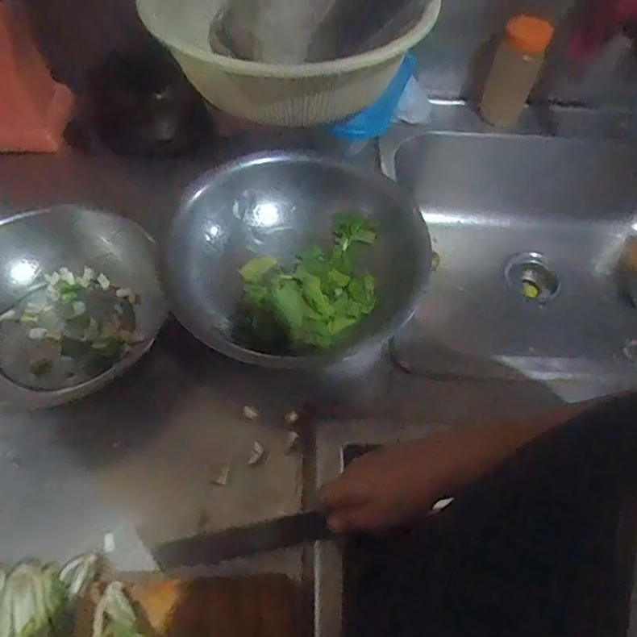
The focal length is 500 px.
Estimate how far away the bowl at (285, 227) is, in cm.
62.5
